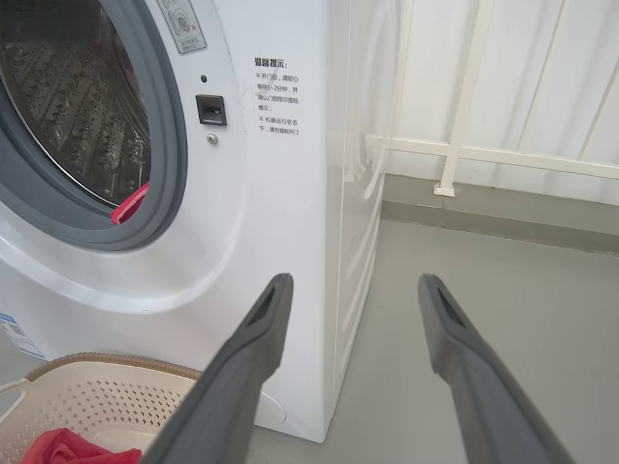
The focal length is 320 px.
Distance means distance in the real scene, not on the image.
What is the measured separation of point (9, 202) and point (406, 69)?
1.049 m

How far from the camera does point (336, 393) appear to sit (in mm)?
477

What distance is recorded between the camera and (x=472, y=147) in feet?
3.478

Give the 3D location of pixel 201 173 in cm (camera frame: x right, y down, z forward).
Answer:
(-9.6, -5.2, 30.1)

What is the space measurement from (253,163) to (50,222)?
0.317 meters

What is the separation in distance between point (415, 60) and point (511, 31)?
0.980 ft

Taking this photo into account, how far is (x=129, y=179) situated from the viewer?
66.7 cm

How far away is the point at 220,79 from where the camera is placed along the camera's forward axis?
0.832ft

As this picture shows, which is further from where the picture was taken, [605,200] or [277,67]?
[605,200]

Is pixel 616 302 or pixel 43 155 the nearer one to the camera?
pixel 43 155

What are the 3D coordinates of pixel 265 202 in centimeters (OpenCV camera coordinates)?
(-3.6, -2.4, 26.9)

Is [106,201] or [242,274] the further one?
[106,201]

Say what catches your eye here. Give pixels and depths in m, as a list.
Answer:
- washing machine [294, 226]: 0.272 m
- basket [108, 363]: 0.464 m

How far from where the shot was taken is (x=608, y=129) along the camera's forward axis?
92.4 centimetres

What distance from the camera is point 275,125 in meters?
0.237

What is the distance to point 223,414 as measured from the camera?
6.2cm

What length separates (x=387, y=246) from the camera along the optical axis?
0.957 meters

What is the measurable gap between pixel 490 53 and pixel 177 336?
1.175m
